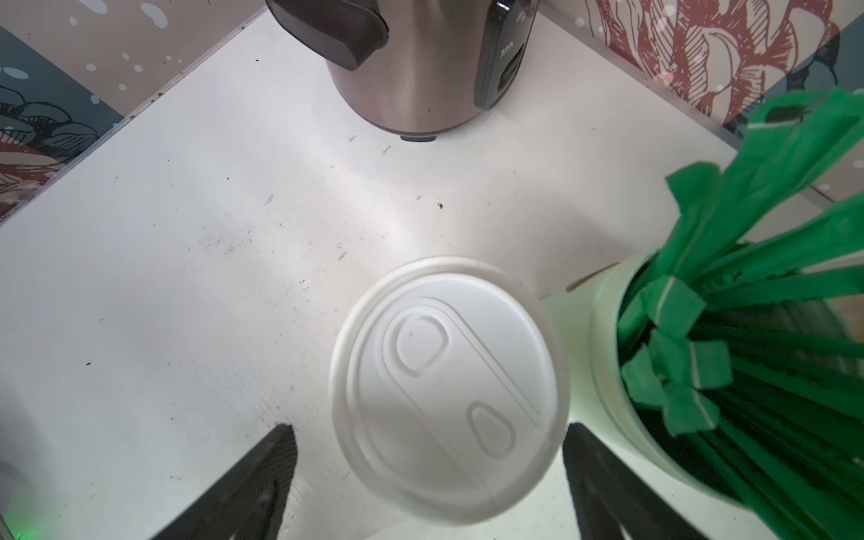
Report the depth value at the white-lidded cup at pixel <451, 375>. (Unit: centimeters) ~10.3 cm
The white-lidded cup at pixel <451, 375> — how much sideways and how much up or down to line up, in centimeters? right: 0.7 cm / up: 1.1 cm
